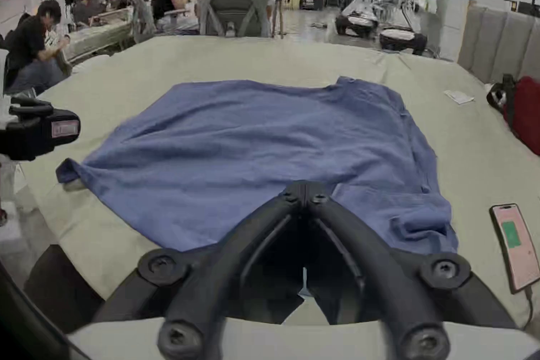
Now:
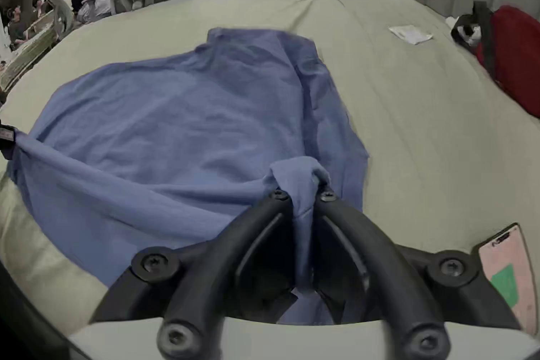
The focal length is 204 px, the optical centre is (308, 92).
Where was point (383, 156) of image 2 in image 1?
[444, 159]
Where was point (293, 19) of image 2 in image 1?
[381, 76]
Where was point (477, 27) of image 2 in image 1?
[504, 93]
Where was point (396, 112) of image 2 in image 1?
[449, 141]
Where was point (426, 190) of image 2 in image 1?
[465, 177]
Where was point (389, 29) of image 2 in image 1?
[443, 92]
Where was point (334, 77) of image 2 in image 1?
[415, 119]
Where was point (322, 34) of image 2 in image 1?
[402, 91]
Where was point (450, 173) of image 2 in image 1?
[477, 172]
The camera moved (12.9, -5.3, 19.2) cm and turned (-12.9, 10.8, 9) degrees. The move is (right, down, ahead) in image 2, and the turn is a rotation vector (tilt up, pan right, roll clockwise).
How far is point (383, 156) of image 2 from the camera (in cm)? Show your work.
Same point in image 1: (444, 159)
Lens distortion: too large to triangulate
Depth by eye ≈ 19.1 cm
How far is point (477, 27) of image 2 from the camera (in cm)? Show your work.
Same point in image 1: (504, 93)
Lens distortion: too large to triangulate
Depth by eye ≈ 35.6 cm
